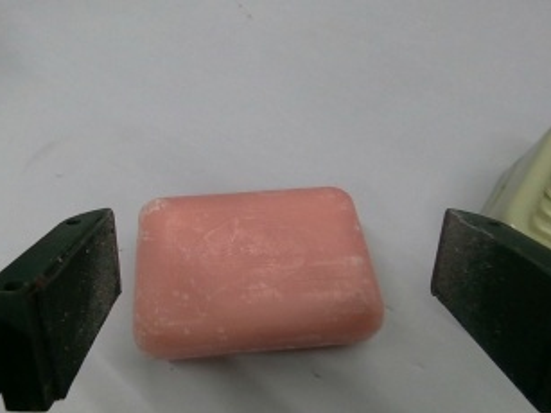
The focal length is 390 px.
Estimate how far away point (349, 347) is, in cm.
13.6
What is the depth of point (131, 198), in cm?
17.0
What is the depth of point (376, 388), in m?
0.13
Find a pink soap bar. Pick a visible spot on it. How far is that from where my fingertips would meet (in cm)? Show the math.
Where the fingertips would meet: at (274, 238), depth ≈ 11.2 cm
Pink soap bar: at (255, 281), depth ≈ 12.0 cm
Forward = object depth - fingertip depth = 12.0 - 11.2 = 0.8 cm
Right of the fingertips ≈ -0.5 cm
Down from the fingertips ≈ 1.4 cm
Straight-line distance = sqrt(forward^2 + right^2 + down^2) = sqrt(0.8^2 + (-0.5)^2 + 1.4^2) = 1.7 cm
